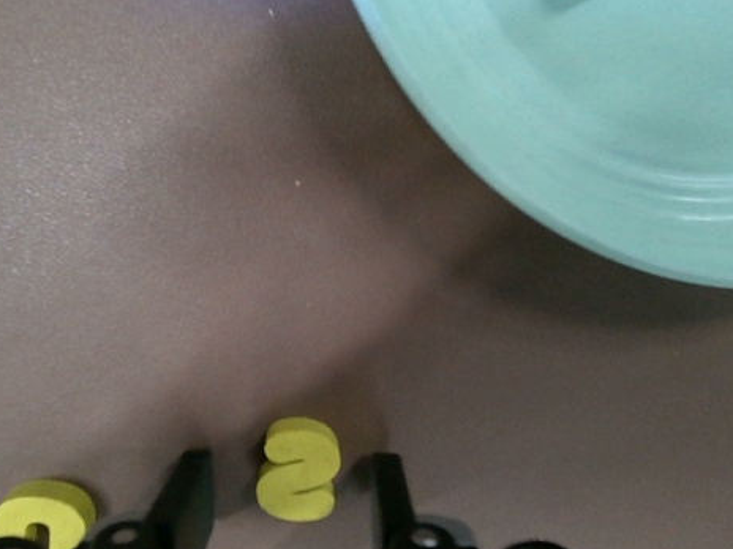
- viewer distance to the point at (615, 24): 5.4 in.
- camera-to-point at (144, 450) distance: 6.0 in.
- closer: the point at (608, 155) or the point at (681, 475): The point at (608, 155).
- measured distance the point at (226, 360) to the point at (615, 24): 4.7 in.
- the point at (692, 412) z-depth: 6.5 in.
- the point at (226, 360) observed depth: 5.9 in.
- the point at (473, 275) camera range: 5.9 in.
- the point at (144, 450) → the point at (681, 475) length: 5.6 in.
